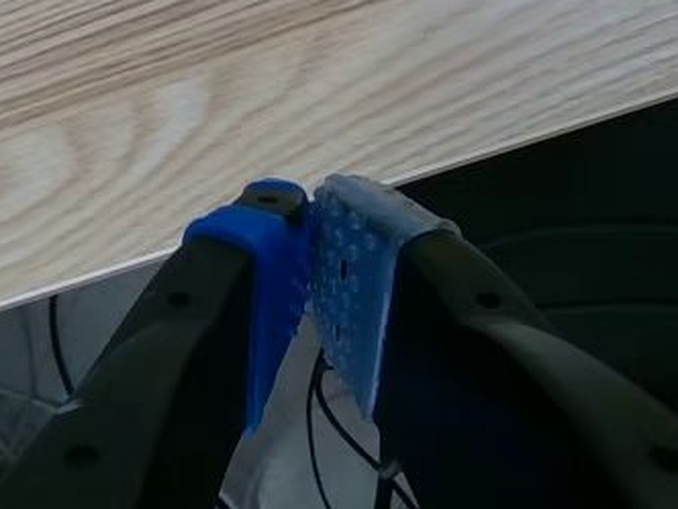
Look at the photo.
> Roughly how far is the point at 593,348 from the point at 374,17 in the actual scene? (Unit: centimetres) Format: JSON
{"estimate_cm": 27.1}
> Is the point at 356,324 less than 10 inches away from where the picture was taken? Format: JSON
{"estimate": true}
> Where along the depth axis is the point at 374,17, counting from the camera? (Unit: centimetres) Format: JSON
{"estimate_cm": 16.5}
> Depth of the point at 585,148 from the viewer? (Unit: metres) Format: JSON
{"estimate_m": 0.391}
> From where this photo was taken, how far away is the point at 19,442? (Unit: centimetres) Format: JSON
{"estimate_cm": 94.8}
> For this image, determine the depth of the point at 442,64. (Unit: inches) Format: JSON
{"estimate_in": 6.5}
